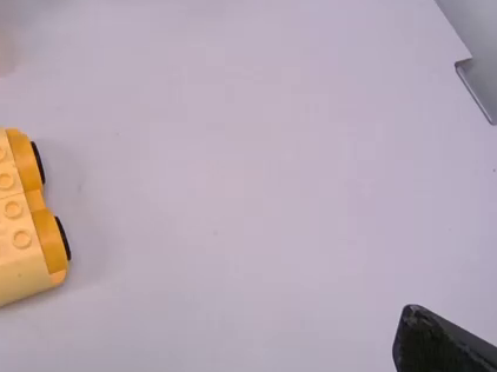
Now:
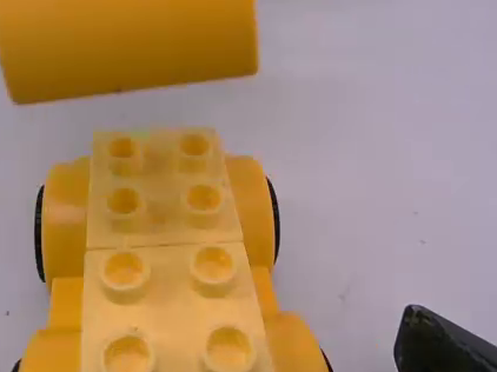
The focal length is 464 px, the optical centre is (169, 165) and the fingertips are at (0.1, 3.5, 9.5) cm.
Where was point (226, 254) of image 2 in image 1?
[16, 202]
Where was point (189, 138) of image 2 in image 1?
out of view
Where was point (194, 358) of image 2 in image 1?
[10, 242]
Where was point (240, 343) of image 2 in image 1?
[25, 233]
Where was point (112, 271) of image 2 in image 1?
out of view
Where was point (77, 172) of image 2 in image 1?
out of view
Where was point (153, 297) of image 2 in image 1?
out of view
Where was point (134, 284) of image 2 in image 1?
out of view
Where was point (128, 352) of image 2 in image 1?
out of view
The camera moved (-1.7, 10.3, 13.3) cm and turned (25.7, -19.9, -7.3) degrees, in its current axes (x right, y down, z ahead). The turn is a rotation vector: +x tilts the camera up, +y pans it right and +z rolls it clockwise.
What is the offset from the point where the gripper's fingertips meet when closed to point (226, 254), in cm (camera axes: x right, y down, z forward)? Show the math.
Match in image 1: (16, 202)
Lens distortion: small
With the camera's turn undone = (16, 202) rotated by (-25.7, 19.9, 7.3) degrees = (157, 416)
Shift in y = 416 − 254 = 162 px
Pixels from centre = 416 − 165 = 251 px
Depth = (focal length × move down − pixels from centre × move ahead) ÷ shift = (464 × 10.3 − 251 × 13.3) ÷ 162 = (4779.2 − 3338.3) ÷ 162 = 1440.9 ÷ 162 = 8.9 cm
Right of the camera = (x − centre x) × depth ÷ focal length = (226 − 169) × 8.9 ÷ 464 = 1.1 cm
Down from the camera = (y − centre y) × depth ÷ focal length = (254 − 165) × 8.9 ÷ 464 = 1.7 cm
From the fingertips = (right, down, depth) − fingertips = (1.1, 1.7, 8.9) − (0.1, 3.5, 9.5) = (1.0, -1.8, -0.6) cm
Between the fingers? no
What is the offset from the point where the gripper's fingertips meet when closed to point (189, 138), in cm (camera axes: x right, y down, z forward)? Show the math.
Match in image 1: out of view, so can't triangulate
Depth by eye ≈ 11.5 cm
Right of the camera = (x − centre x) × depth ÷ focal length = (189 − 169) × 11.5 ÷ 464 = 0.5 cm
Down from the camera = (y − centre y) × depth ÷ focal length = (138 − 165) × 11.5 ÷ 464 = -0.7 cm
From the fingertips = (right, down, depth) − fingertips = (0.5, -0.7, 11.5) − (0.1, 3.5, 9.5) = (0.4, -4.2, 2.0) cm
Between the fingers? no
